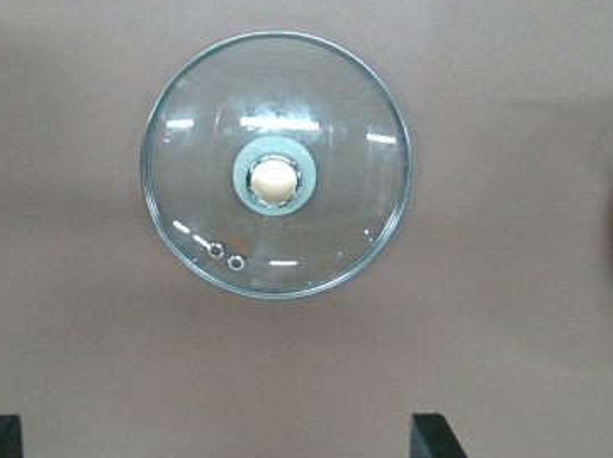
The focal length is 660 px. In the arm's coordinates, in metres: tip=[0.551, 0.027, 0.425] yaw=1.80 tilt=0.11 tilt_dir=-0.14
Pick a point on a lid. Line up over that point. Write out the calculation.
Lid: pixel (275, 165)
Going straight down, the gripper lands at: (265, 167)
Offset right in the picture ≈ 0.008 m
Offset up in the picture ≈ 0.002 m
Picture right, in the arm's axes = (cos(yaw), sin(yaw)) = (cos(1.80), sin(1.80)) = (-0.227, 0.974)
Picture up, in the arm's axes = (-sin(yaw), cos(yaw)) = (-0.974, -0.227)
Move = offset right × picture right + offset up × picture up = 0.008 × (-0.227, 0.974) + 0.002 × (-0.974, -0.227) = (-0.004, 0.007) m
Target = tip + move = (0.551, 0.027) + (-0.004, 0.007) = (0.547, 0.034) m
Length of the move = √((-0.004)² + 0.007²) = 0.008 m
Lined up before moving (within 0.02 m)? 0.008 < 0.02, so yes
